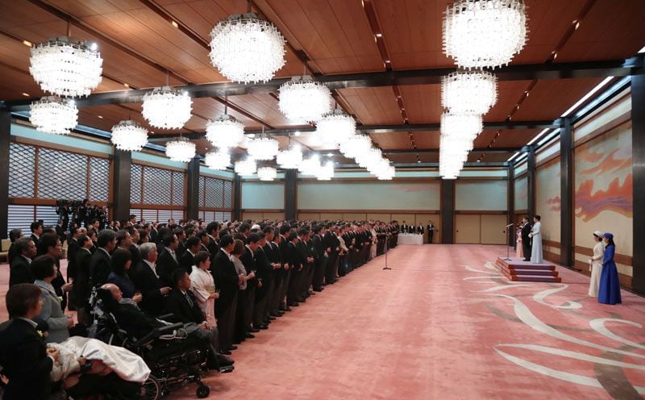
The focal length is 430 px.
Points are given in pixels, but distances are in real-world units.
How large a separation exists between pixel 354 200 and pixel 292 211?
390cm

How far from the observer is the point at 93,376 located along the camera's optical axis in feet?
9.50

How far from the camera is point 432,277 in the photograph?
35.6 feet

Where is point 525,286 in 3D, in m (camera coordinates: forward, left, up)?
(9.66, -4.60, -1.97)

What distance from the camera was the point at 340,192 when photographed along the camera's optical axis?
2634 cm

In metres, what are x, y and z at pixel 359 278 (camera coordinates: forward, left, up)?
(10.73, -0.92, -1.98)

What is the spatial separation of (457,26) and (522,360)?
142 inches

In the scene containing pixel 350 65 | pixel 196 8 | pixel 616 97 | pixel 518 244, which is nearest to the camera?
pixel 196 8

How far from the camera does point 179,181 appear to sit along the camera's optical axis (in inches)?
809

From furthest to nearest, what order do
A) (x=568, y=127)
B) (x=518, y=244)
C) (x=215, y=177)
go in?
(x=215, y=177), (x=518, y=244), (x=568, y=127)

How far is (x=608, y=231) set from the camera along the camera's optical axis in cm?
1012

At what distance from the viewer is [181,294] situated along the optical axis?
410cm

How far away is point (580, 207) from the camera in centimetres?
1209

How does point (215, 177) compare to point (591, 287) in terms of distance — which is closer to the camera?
point (591, 287)

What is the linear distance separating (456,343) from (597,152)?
8311mm

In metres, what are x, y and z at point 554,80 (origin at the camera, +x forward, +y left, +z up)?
(8.83, -4.80, 2.48)

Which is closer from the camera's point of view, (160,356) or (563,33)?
(160,356)

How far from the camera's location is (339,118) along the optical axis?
7426 mm

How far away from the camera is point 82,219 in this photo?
13.2 meters

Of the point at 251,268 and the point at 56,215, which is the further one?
the point at 56,215

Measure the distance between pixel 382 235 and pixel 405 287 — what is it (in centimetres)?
750

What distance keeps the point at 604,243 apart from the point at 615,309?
132cm

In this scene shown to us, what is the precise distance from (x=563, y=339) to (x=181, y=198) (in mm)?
18157
